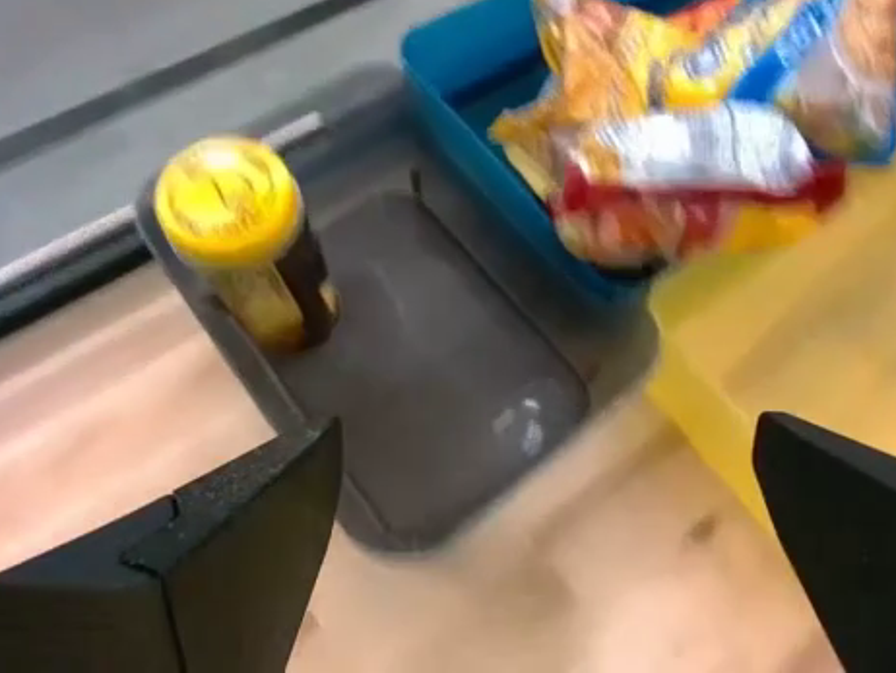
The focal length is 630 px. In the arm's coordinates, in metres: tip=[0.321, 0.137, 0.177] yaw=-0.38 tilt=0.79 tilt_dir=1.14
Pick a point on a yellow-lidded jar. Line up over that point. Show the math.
Yellow-lidded jar: at (229, 210)
Going straight down, the gripper lands at: (498, 555)
Error right in the image: about -0.099 m
Error up in the image: about 0.103 m
Image right, in the arm's axes = (cos(yaw), sin(yaw)) = (cos(-0.38), sin(-0.38)) = (0.929, -0.371)
Image up, in the arm's axes = (-sin(yaw), cos(yaw)) = (0.371, 0.929)
Move = error right * image right + error up * image up = -0.099 * (0.929, -0.371) + 0.103 * (0.371, 0.929) = (-0.054, 0.132) m
New position = tip + move = (0.321, 0.137) + (-0.054, 0.132) = (0.267, 0.269) m
Length of the move = sqrt((-0.054)^2 + 0.132^2) = 0.143 m
Lined up before moving (within 0.02 m)? 0.143 >= 0.02, so no
